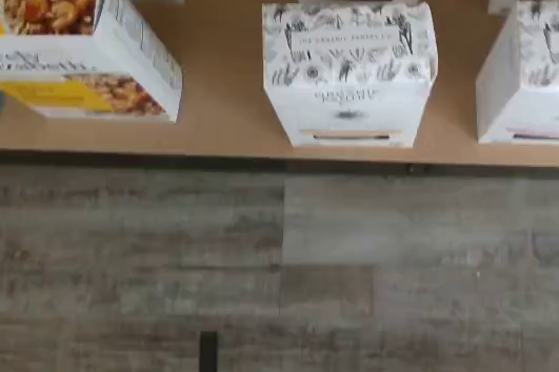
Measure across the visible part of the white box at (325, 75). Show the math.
Physical span ≈ 12.2 cm
Opposite edges: (264, 75), (436, 75)
Span in the image = 436 - 264 = 172 px
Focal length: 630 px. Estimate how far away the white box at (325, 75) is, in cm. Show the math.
Depth = focal length · physical span / span in the image = 630 · 12.2 / 172 = 44.7 cm
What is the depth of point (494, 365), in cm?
64.0
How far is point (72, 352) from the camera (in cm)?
65.9
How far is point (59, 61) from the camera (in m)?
0.482
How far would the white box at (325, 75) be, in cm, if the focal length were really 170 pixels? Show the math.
Depth = focal length · physical span / span in the image = 170 · 12.2 / 172 = 12.1 cm
